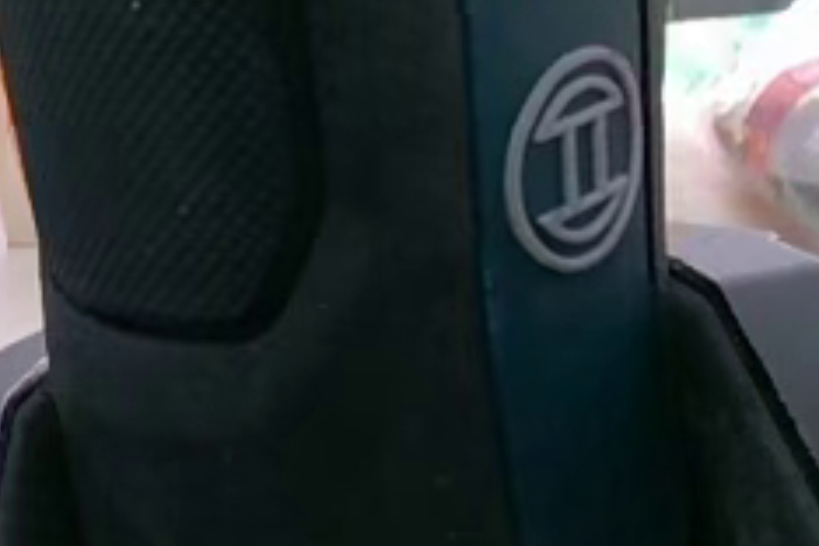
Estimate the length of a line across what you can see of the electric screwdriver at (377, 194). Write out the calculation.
Real size ≈ 3.2 cm
Opposite edges: (38, 209), (657, 182)
Apparent size = √((657 − 38)² + (209 − 182)²) = 620 px
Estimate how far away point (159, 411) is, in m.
0.07
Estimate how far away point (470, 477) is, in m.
0.07
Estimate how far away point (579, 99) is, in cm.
6.6
